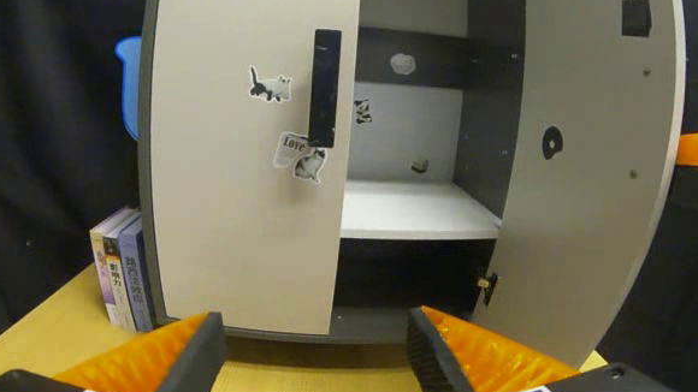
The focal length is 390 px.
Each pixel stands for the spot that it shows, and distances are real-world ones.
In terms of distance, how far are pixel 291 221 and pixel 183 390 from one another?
1.285ft

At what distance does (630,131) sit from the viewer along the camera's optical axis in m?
0.27

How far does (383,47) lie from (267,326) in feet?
2.02

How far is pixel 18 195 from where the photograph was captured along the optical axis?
77.5 centimetres

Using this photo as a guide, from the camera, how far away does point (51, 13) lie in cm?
64.0

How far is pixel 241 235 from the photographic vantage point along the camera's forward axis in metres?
0.49

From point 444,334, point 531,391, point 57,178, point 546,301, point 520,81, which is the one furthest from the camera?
point 57,178

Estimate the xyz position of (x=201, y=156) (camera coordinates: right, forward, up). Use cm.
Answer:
(-18.3, 45.0, 5.2)

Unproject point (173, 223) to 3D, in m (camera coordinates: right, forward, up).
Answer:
(-0.233, 0.481, -0.048)

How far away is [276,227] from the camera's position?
0.49 metres

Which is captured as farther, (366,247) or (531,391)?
(366,247)

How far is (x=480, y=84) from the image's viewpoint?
2.113 feet

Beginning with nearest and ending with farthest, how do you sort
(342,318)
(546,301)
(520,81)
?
(546,301) < (520,81) < (342,318)

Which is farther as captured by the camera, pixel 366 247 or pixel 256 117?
pixel 366 247

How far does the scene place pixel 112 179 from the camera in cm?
83.6

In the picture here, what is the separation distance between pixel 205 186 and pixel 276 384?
1.319 ft

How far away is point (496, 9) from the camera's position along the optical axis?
0.54 metres

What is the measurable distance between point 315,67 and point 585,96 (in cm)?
29.3

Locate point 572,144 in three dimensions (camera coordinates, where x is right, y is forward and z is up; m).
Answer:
(0.245, 0.368, 0.053)

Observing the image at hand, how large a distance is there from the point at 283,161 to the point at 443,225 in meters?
0.25

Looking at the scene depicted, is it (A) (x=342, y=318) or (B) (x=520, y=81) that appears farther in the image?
(A) (x=342, y=318)

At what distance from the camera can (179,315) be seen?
0.54 metres

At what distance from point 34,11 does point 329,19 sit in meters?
0.84
